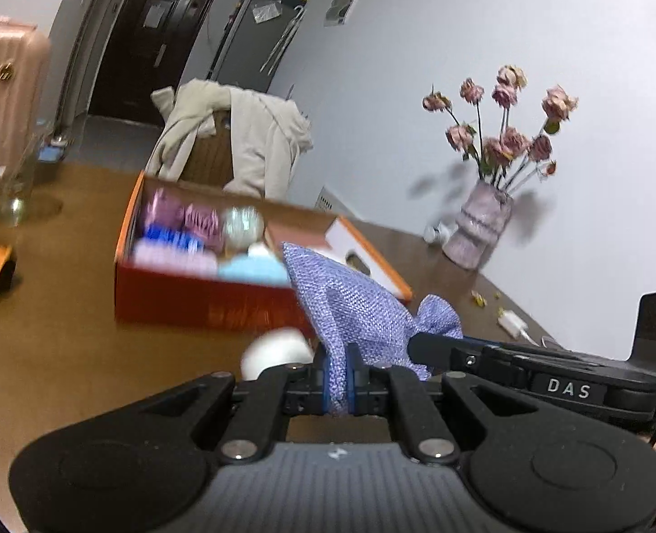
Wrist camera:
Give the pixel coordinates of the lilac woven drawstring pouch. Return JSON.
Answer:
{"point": [359, 310]}
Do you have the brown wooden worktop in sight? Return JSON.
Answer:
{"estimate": true}
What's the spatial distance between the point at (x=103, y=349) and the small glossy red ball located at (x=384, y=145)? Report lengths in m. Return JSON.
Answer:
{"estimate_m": null}
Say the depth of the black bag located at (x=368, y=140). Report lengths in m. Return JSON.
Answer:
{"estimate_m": null}
